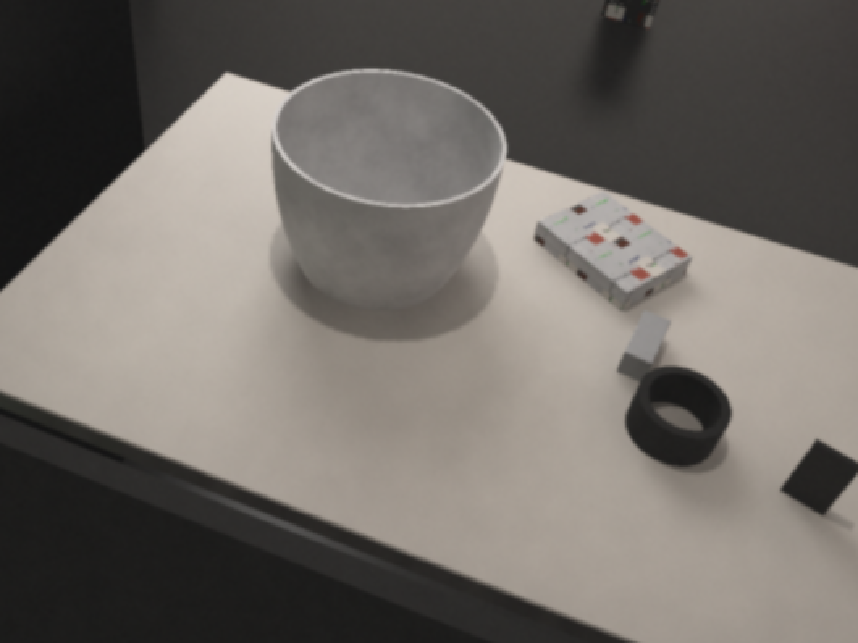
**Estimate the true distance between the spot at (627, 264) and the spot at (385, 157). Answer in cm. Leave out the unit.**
32.4

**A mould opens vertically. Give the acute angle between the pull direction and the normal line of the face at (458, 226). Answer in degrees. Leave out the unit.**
87

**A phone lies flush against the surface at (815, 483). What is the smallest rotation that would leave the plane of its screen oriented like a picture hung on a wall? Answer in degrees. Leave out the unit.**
0

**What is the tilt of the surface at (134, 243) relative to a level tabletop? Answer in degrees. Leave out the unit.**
0

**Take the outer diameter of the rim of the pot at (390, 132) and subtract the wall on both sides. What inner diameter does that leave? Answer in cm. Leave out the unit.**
24.4

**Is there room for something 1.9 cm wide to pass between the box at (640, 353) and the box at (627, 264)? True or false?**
True

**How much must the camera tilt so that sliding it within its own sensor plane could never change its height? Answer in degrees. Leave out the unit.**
45

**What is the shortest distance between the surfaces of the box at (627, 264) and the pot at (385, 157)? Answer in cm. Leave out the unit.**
10.0

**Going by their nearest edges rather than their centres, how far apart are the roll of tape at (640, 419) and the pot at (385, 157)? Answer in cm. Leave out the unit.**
23.3

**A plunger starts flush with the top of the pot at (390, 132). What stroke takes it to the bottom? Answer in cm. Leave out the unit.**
17.6

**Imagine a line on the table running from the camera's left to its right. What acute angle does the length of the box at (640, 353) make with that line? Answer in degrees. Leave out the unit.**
64

